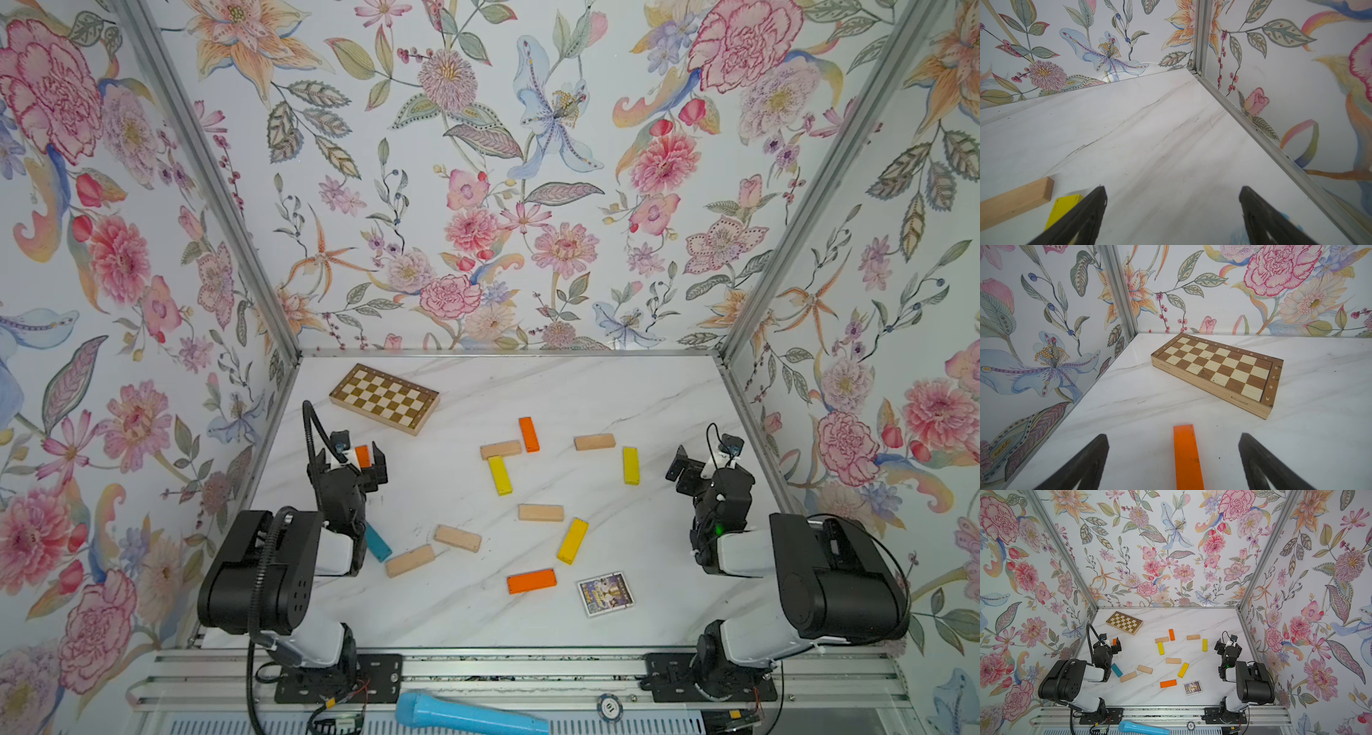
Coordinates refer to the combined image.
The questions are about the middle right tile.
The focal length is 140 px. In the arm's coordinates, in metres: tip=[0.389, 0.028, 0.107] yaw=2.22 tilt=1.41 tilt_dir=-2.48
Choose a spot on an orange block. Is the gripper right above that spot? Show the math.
Orange block: at (1186, 456)
Going straight down, the gripper lands at: (1181, 484)
Error right in the picture: about 0.008 m
Error up in the picture: about 0.025 m
Picture right, in the arm's axes = (cos(yaw), sin(yaw)) = (cos(2.22), sin(2.22)) = (-0.605, 0.797)
Picture up, in the arm's axes = (-sin(yaw), cos(yaw)) = (-0.797, -0.605)
Move = error right * picture right + error up * picture up = 0.008 * (-0.605, 0.797) + 0.025 * (-0.797, -0.605) = (-0.025, -0.009) m
New position = tip + move = (0.389, 0.028) + (-0.025, -0.009) = (0.364, 0.019) m
Length of the move = sqrt((-0.025)^2 + (-0.009)^2) = 0.027 m
Lined up (within 0.02 m)? 0.027 >= 0.02, so no
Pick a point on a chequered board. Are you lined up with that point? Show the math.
Chequered board: at (1215, 368)
Going straight down, the gripper lands at: (1181, 484)
Error right in the picture: about 0.073 m
Error up in the picture: about 0.156 m
Picture right, in the arm's axes = (cos(yaw), sin(yaw)) = (cos(2.22), sin(2.22)) = (-0.605, 0.797)
Picture up, in the arm's axes = (-sin(yaw), cos(yaw)) = (-0.797, -0.605)
Move = error right * picture right + error up * picture up = 0.073 * (-0.605, 0.797) + 0.156 * (-0.797, -0.605) = (-0.168, -0.036) m
New position = tip + move = (0.389, 0.028) + (-0.168, -0.036) = (0.221, -0.008) m
Length of the move = sqrt((-0.168)^2 + (-0.036)^2) = 0.172 m
Lined up (within 0.02 m)? 0.172 >= 0.02, so no
